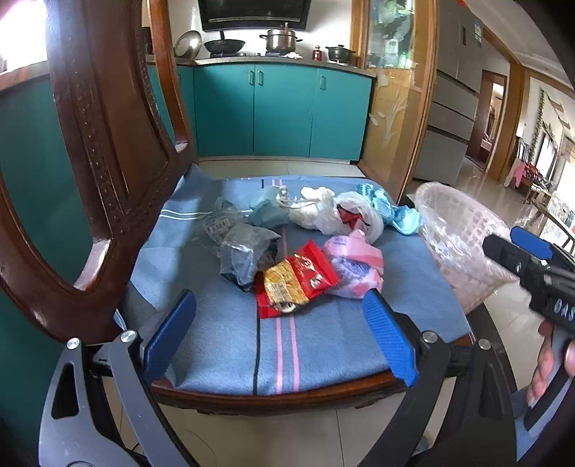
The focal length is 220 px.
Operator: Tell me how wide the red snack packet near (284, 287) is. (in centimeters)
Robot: Approximately 5.0cm
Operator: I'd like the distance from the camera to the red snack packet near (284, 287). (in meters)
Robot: Approximately 0.220m
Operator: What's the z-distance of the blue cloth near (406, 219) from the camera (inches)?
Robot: Approximately 12.7in
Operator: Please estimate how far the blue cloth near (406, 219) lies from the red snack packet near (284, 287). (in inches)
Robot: Approximately 9.5in
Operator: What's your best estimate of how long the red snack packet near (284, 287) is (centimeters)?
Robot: Approximately 8.7cm
